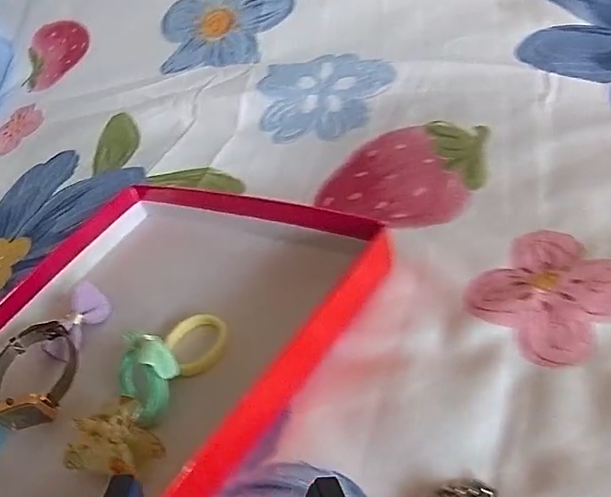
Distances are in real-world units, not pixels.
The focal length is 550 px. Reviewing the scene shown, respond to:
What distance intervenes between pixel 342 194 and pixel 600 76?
22.9cm

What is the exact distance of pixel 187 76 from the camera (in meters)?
0.49

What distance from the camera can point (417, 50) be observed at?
1.443 feet

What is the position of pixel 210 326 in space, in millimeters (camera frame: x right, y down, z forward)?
(-51, 42, 291)

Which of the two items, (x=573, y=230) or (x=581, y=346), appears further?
(x=573, y=230)

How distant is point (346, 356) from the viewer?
9.94 inches

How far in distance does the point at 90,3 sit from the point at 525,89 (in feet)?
1.60

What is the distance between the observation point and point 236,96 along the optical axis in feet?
1.51

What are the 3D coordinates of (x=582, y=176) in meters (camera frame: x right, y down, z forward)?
(0.163, -0.048, 0.295)

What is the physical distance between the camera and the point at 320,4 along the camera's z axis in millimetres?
490

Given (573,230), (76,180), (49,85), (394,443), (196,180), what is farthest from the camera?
(49,85)

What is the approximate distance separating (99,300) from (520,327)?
0.788 ft

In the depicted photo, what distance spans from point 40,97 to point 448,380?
586mm

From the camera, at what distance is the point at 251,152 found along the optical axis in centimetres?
43.3

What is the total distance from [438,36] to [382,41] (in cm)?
4.9

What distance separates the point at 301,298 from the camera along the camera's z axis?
0.29m

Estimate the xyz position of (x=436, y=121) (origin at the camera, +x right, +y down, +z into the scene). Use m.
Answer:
(0.093, -0.090, 0.374)

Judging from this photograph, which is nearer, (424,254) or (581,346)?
(581,346)

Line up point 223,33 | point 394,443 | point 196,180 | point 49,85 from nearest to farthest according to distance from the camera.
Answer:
point 394,443 → point 196,180 → point 223,33 → point 49,85

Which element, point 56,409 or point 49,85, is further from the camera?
point 49,85

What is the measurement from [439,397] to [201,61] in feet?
1.37

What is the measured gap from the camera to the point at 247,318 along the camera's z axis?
29.1cm

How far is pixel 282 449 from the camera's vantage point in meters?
0.22
